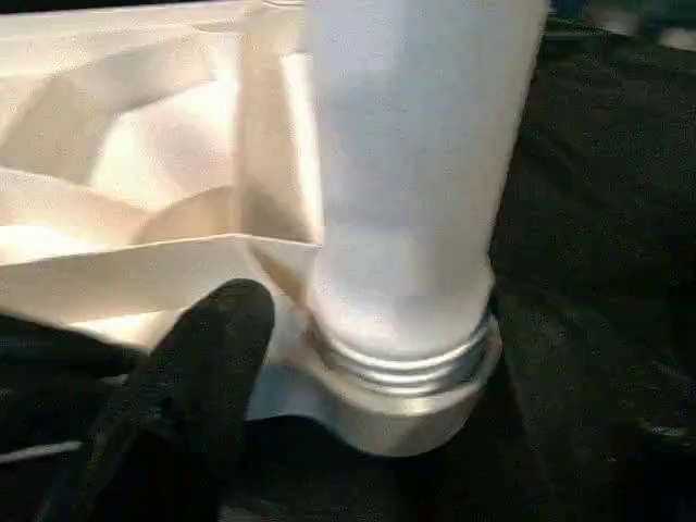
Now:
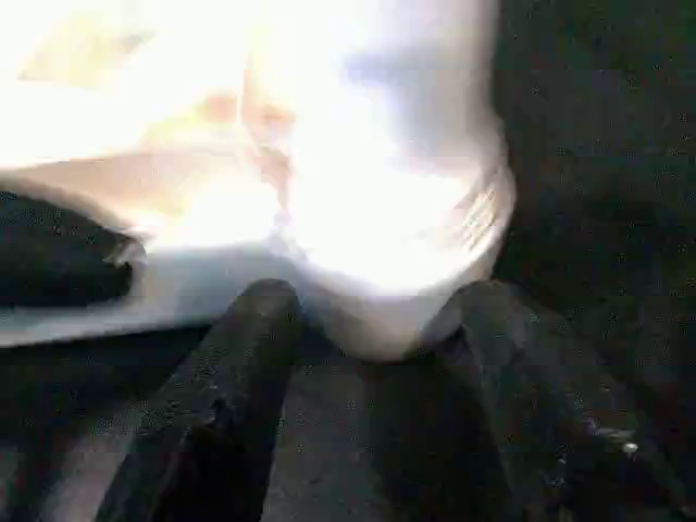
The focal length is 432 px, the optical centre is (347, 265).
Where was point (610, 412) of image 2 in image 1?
on the gripper
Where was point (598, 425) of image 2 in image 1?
on the gripper
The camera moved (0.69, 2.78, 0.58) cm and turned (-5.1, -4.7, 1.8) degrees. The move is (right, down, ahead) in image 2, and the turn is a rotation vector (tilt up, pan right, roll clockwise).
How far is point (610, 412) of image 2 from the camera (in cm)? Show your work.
In image 1: it moves with the camera, so can't triangulate
Depth by eye ≈ 6.4 cm
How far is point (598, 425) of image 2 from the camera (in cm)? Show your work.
In image 1: it moves with the camera, so can't triangulate
Depth by eye ≈ 6.2 cm
